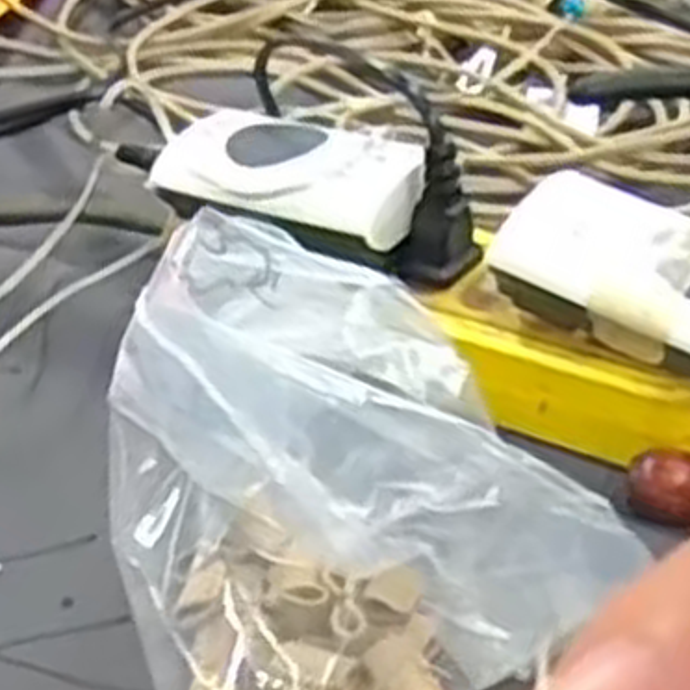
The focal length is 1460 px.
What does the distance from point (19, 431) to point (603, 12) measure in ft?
1.047

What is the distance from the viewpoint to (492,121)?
609 millimetres

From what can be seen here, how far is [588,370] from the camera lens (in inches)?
16.72

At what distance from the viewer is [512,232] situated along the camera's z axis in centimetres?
42.3

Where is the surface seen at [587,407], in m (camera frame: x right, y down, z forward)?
(0.071, 0.018, 0.427)

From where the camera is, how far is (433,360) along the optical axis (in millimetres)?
367

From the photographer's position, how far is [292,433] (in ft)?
1.007

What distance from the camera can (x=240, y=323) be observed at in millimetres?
338

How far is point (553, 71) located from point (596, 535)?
13.20 inches

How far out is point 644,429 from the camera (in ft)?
1.376

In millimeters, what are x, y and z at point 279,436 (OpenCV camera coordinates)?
(-14, 19, 308)

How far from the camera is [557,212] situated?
42.7cm

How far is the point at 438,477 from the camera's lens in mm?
316

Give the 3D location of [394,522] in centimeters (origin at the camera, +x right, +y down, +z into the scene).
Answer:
(1.0, 3.8, 31.1)
